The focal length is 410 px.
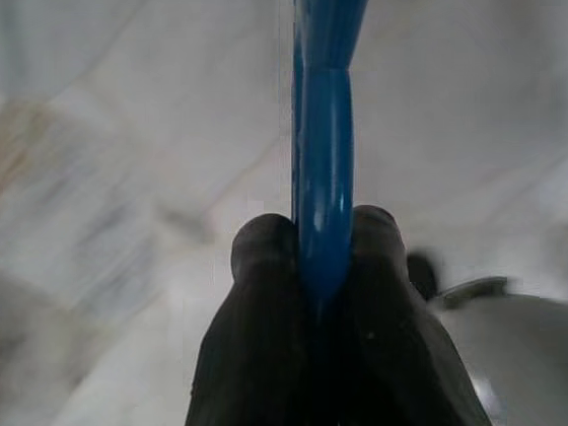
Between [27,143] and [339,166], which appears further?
[27,143]

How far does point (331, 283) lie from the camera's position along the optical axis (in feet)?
0.226

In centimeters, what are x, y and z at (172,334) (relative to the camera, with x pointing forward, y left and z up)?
(70.1, 19.2, -21.0)

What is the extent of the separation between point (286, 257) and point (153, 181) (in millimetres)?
649

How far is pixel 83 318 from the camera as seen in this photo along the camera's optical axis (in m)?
0.748

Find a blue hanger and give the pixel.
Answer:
(326,157)

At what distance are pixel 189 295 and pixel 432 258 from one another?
39.5cm

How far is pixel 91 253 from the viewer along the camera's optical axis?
0.725 m

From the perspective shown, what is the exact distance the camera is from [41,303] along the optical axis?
778 millimetres

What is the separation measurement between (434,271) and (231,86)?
0.410 meters

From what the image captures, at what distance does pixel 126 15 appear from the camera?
65.6cm

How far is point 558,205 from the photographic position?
22.24 inches

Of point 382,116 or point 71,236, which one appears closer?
point 382,116

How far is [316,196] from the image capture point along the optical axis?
6.8 centimetres

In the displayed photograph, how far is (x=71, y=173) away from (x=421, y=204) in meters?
0.591

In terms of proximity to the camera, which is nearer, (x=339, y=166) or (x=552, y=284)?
(x=339, y=166)

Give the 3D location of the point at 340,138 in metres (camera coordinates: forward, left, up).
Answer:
(0.067, -0.009, 0.012)

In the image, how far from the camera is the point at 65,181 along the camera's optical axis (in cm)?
72.3
